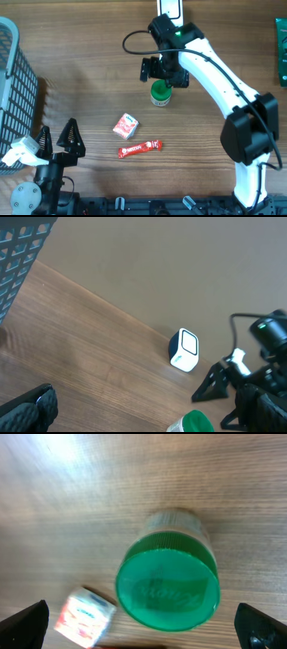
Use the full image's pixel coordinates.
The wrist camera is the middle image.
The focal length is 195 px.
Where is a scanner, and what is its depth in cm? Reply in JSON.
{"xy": [184, 350], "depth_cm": 62.2}
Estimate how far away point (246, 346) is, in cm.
77.6
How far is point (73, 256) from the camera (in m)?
0.603
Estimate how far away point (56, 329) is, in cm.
45.1
